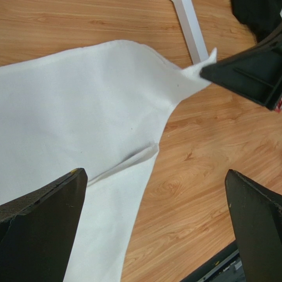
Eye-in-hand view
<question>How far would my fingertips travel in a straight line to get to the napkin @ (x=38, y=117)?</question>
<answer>232mm</answer>
